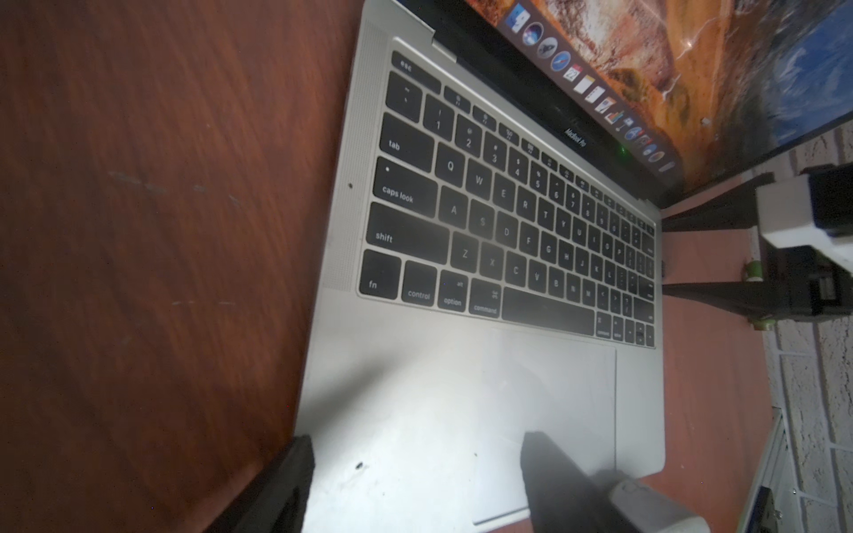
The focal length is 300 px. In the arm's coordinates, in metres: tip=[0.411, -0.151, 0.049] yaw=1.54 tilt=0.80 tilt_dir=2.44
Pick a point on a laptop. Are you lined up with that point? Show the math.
Laptop: at (416, 393)
Where the gripper would land if lowered vertically: (383, 419)
Error right in the image ≈ 0.015 m
Error up in the image ≈ 0.007 m
Image right, in the arm's axes = (cos(yaw), sin(yaw)) = (cos(1.54), sin(1.54)) = (0.031, 1.000)
Image up, in the arm's axes = (-sin(yaw), cos(yaw)) = (-1.000, 0.031)
Move = error right · image right + error up · image up = 0.015 · (0.031, 1.000) + 0.007 · (-1.000, 0.031) = (-0.007, 0.015) m
Target = tip + move = (0.411, -0.151) + (-0.007, 0.015) = (0.404, -0.136) m
Length of the move = √((-0.007)² + 0.015²) = 0.017 m
Lined up (within 0.02 m)? 0.017 < 0.02, so yes
